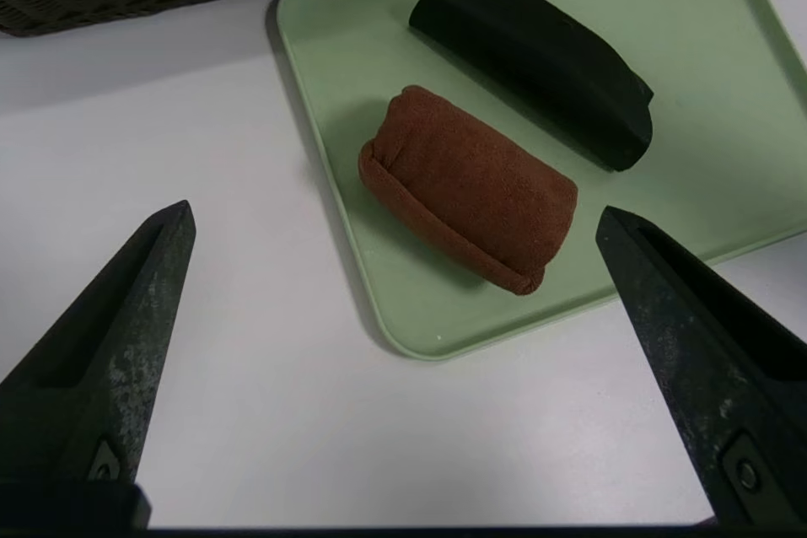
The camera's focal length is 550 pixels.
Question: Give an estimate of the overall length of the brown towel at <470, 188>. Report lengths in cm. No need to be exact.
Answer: 11

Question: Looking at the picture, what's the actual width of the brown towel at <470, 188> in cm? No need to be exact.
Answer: 7

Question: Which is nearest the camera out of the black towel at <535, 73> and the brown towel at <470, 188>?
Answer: brown towel

